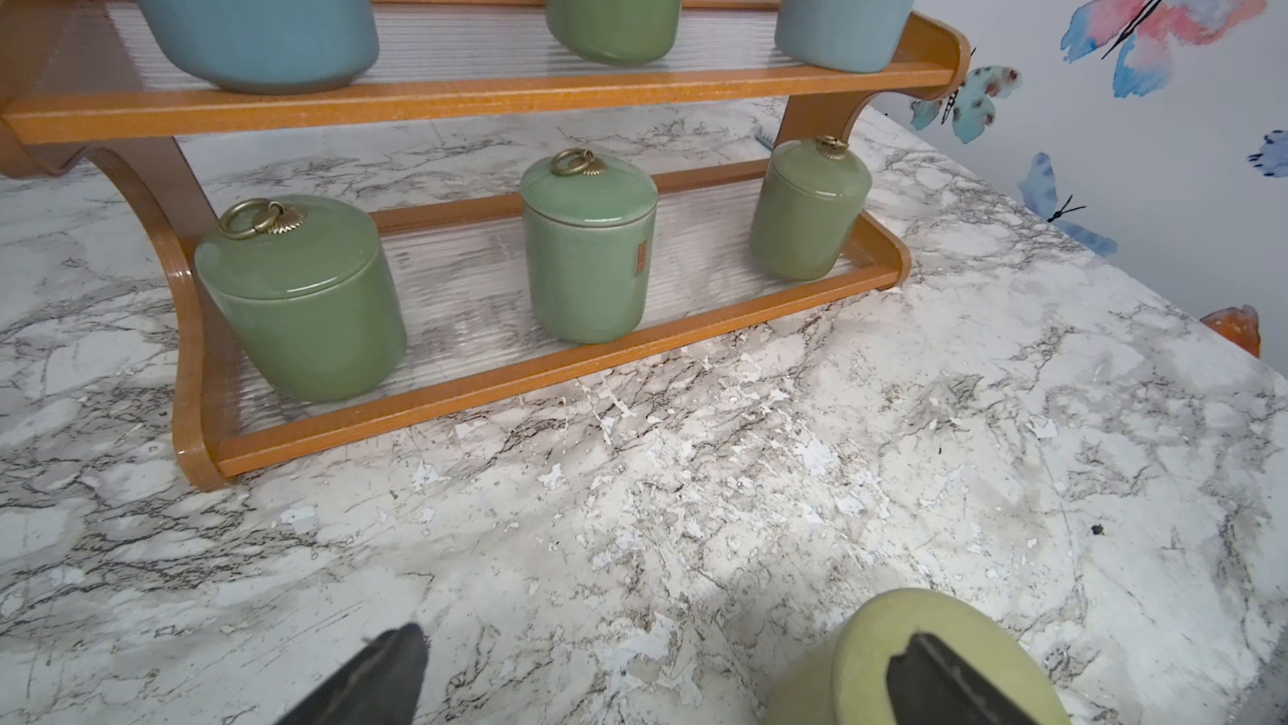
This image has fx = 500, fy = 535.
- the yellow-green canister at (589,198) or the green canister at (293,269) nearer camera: The green canister.
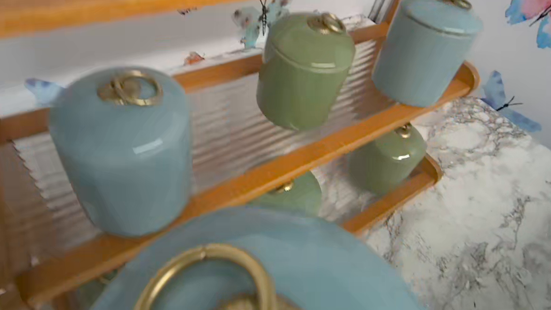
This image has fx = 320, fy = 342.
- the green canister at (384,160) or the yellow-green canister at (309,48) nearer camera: The yellow-green canister.
